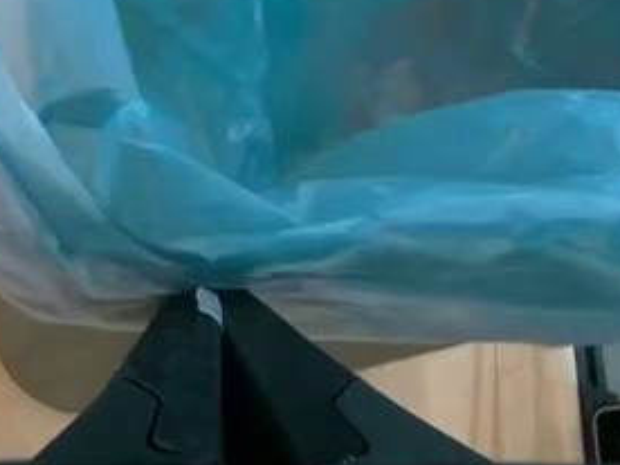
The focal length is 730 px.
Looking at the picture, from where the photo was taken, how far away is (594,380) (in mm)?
453

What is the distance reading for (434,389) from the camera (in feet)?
1.307

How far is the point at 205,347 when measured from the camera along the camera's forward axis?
0.083 meters

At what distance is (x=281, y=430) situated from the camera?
0.225 ft

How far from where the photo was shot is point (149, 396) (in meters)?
0.069

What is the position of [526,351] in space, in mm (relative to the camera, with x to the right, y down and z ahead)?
(115, 65, 439)

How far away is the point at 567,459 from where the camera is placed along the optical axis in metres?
0.420

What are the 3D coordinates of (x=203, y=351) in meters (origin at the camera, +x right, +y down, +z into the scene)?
(-0.012, 0.013, 0.082)

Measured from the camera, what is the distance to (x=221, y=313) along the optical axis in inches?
3.72

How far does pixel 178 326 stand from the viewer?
0.288ft

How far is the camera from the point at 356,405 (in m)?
0.072
